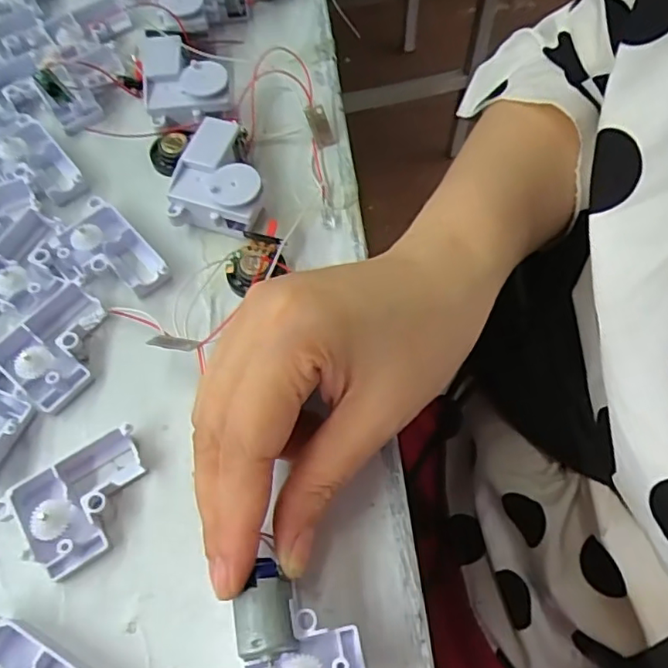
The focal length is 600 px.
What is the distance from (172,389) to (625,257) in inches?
7.24

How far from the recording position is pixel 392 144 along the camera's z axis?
3.615 ft

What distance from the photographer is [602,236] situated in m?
0.234

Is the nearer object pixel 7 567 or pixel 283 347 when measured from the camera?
pixel 283 347

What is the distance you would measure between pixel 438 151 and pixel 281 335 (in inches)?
42.17

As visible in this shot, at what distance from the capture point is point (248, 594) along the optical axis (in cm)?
18.0

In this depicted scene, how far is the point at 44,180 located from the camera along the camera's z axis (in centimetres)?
28.9

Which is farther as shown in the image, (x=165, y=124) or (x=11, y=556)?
(x=165, y=124)

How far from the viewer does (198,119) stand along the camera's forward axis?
28.7 centimetres

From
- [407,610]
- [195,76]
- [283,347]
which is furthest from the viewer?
[195,76]

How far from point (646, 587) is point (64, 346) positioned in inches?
11.55

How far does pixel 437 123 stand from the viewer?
108.7 centimetres

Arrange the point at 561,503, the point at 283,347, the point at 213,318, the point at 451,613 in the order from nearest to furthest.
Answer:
the point at 283,347 < the point at 213,318 < the point at 561,503 < the point at 451,613

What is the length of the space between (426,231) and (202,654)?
6.74 inches

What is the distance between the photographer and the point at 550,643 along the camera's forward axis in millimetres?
343

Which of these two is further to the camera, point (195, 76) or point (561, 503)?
point (561, 503)

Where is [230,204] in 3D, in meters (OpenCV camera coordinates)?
(-0.044, -0.054, 0.250)

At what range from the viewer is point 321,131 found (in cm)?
29.0

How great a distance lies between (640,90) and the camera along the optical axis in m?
0.221

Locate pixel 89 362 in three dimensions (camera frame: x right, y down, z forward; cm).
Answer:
(-10.0, 1.2, 24.5)

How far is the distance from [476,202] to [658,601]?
0.214m

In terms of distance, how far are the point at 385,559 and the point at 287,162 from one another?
0.611 ft

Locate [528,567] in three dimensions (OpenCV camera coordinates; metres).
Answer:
(0.114, 0.137, 0.351)
